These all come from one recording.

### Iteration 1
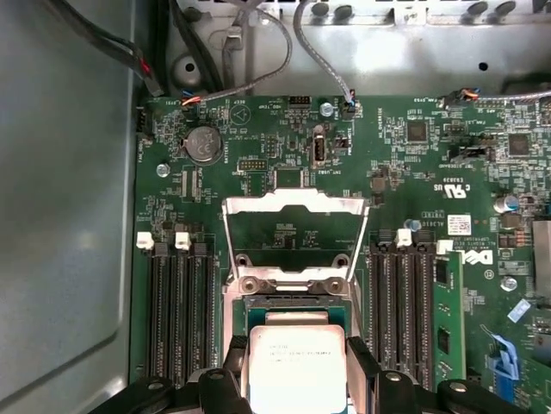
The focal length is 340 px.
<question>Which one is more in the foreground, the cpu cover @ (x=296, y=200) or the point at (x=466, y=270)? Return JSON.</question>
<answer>{"answer": "cpu cover @ (x=296, y=200)"}</answer>
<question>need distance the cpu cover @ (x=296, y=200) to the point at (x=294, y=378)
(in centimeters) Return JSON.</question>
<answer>{"answer_cm": 7.8}</answer>
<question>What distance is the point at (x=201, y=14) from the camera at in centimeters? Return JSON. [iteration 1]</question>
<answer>{"answer_cm": 22.1}</answer>
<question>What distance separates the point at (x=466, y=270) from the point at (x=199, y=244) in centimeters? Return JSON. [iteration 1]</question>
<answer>{"answer_cm": 15.0}</answer>

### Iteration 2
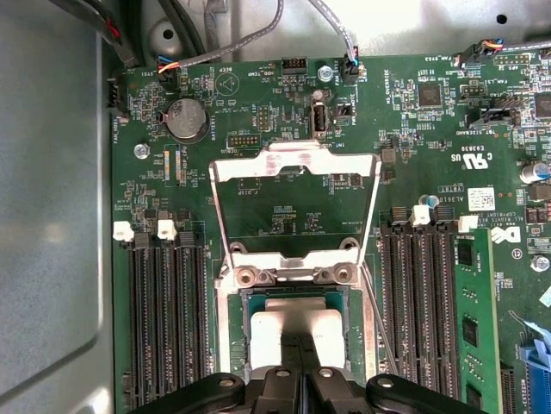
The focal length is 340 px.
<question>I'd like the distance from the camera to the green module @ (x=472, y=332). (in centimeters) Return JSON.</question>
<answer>{"answer_cm": 14.7}</answer>
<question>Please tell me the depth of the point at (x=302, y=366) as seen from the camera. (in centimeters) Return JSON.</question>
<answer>{"answer_cm": 11.7}</answer>

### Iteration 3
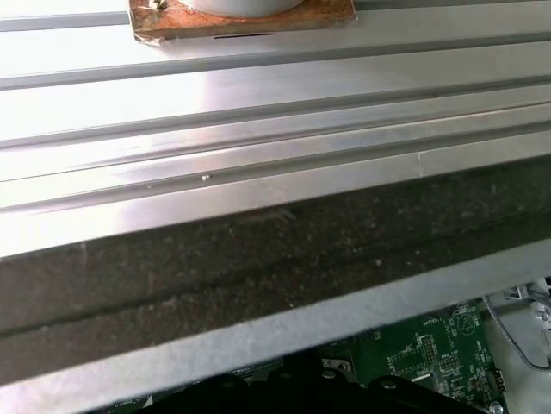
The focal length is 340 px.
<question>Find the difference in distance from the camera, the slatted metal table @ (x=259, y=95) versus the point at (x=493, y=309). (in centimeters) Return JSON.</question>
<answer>{"answer_cm": 4.4}</answer>
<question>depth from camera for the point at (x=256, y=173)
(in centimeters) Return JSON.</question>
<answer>{"answer_cm": 22.8}</answer>
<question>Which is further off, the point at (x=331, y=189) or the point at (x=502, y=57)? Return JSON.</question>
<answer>{"answer": "point at (x=502, y=57)"}</answer>
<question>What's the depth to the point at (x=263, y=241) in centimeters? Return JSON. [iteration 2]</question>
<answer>{"answer_cm": 16.9}</answer>
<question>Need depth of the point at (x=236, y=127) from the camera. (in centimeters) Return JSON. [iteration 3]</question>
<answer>{"answer_cm": 23.1}</answer>
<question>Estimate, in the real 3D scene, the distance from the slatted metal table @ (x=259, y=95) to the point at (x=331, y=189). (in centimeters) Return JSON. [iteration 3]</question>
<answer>{"answer_cm": 8.2}</answer>
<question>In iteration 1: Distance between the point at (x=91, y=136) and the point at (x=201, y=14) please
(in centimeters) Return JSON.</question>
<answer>{"answer_cm": 11.9}</answer>
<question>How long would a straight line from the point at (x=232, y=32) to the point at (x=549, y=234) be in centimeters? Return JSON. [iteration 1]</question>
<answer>{"answer_cm": 21.6}</answer>
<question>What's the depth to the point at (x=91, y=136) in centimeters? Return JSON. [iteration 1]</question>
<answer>{"answer_cm": 15.7}</answer>
